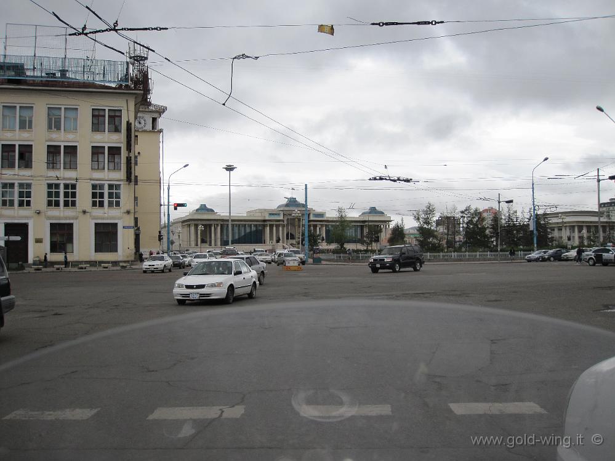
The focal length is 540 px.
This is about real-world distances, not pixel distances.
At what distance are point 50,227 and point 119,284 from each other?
29.7m

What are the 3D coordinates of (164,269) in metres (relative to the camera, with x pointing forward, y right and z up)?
(43.22, -11.43, -3.14)

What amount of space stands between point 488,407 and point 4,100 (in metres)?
54.9

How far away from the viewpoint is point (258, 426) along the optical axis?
17.2 ft

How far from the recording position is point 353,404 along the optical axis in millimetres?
5910

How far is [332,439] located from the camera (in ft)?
16.0

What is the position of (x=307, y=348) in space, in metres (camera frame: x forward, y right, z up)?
(8.91, 0.00, -1.94)

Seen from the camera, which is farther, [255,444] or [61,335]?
[61,335]

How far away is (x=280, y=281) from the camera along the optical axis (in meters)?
27.8

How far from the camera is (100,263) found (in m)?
51.6

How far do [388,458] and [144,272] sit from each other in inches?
1557

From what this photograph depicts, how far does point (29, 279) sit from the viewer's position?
3235 cm

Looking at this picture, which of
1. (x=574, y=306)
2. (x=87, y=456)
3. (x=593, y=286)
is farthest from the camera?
(x=593, y=286)

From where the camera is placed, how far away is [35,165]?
5052 cm

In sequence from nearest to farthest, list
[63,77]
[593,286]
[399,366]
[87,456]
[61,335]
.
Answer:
[87,456] → [399,366] → [61,335] → [593,286] → [63,77]

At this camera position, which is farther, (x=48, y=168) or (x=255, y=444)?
(x=48, y=168)

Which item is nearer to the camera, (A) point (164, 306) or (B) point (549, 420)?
(B) point (549, 420)

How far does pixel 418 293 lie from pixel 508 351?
9619 mm

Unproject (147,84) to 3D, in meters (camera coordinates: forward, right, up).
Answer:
(61.54, -18.15, 16.61)

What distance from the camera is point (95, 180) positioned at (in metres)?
52.2

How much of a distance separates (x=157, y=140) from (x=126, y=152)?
27.6m

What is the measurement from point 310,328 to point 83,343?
4258 mm

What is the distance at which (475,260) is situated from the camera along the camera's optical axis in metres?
67.8
